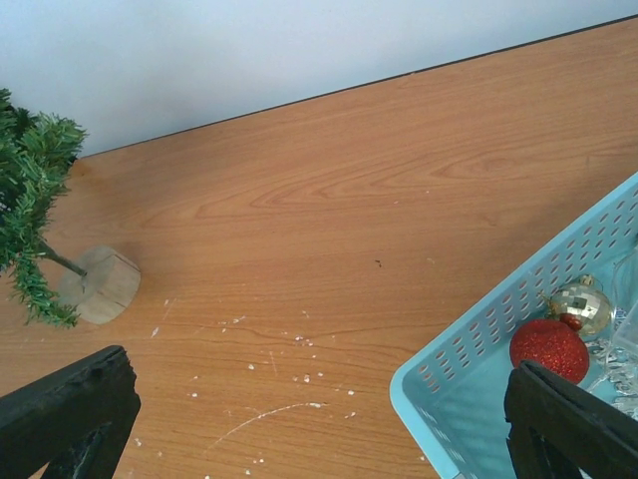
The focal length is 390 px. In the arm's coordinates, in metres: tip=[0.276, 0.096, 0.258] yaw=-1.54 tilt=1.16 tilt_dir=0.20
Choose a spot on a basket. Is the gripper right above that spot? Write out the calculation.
Basket: at (449, 391)
Where the gripper would land: (433, 457)
Offset right in the image ≈ 0.009 m
Offset up in the image ≈ 0.055 m
Image right, in the arm's axes = (cos(yaw), sin(yaw)) = (cos(-1.54), sin(-1.54)) = (0.031, -1.000)
Image up, in the arm's axes = (-sin(yaw), cos(yaw)) = (1.000, 0.031)
Move = offset right * image right + offset up * image up = 0.009 * (0.031, -1.000) + 0.055 * (1.000, 0.031) = (0.055, -0.007) m
Target = tip + move = (0.276, 0.096) + (0.055, -0.007) = (0.331, 0.089) m
Length of the move = sqrt(0.055^2 + (-0.007)^2) = 0.055 m
Lined up (within 0.02 m)? 0.055 >= 0.02, so no
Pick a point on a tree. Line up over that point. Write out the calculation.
Tree: at (41, 145)
Where the gripper would land: (433, 457)
Offset right in the image ≈ -0.321 m
Offset up in the image ≈ 0.276 m
Image right, in the arm's axes = (cos(yaw), sin(yaw)) = (cos(-1.54), sin(-1.54)) = (0.031, -1.000)
Image up, in the arm's axes = (-sin(yaw), cos(yaw)) = (1.000, 0.031)
Move = offset right * image right + offset up * image up = -0.321 * (0.031, -1.000) + 0.276 * (1.000, 0.031) = (0.266, 0.330) m
Target = tip + move = (0.276, 0.096) + (0.266, 0.330) = (0.542, 0.426) m
Length of the move = sqrt(0.266^2 + 0.330^2) = 0.424 m
Already lined up (within 0.02 m)? 0.424 >= 0.02, so no
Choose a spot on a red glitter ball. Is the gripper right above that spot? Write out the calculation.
Red glitter ball: at (545, 341)
Where the gripper would land: (433, 457)
Offset right in the image ≈ 0.080 m
Offset up in the image ≈ 0.069 m
Image right, in the arm's axes = (cos(yaw), sin(yaw)) = (cos(-1.54), sin(-1.54)) = (0.031, -1.000)
Image up, in the arm's axes = (-sin(yaw), cos(yaw)) = (1.000, 0.031)
Move = offset right * image right + offset up * image up = 0.080 * (0.031, -1.000) + 0.069 * (1.000, 0.031) = (0.071, -0.078) m
Target = tip + move = (0.276, 0.096) + (0.071, -0.078) = (0.347, 0.018) m
Length of the move = sqrt(0.071^2 + (-0.078)^2) = 0.105 m
Lined up (within 0.02 m)? 0.105 >= 0.02, so no
